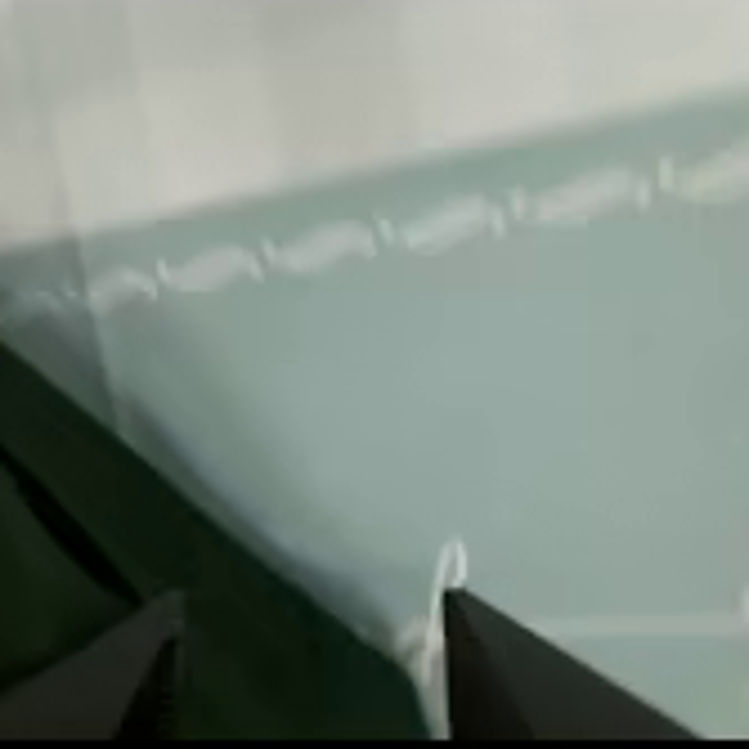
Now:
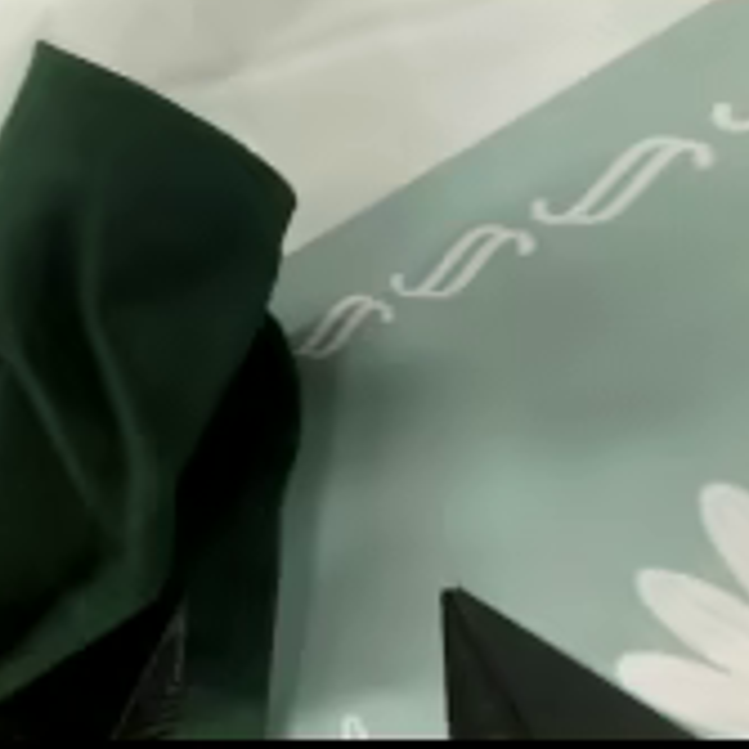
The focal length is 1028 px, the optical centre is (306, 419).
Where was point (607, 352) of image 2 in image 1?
out of view
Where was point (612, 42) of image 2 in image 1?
out of view
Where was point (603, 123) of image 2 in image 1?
out of view
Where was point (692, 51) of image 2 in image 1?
out of view
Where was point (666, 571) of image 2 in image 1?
out of view
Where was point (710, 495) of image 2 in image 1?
out of view
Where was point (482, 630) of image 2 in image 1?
on the gripper
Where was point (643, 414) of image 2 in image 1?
out of view
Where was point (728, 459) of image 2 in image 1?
out of view
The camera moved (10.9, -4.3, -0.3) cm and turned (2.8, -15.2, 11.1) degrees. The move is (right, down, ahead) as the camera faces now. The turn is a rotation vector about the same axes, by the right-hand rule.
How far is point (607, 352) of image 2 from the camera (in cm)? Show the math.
Match in image 1: out of view, so can't triangulate
Depth ≈ 19.2 cm
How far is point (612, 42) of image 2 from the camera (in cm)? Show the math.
Match in image 1: out of view, so can't triangulate
Depth ≈ 17.5 cm
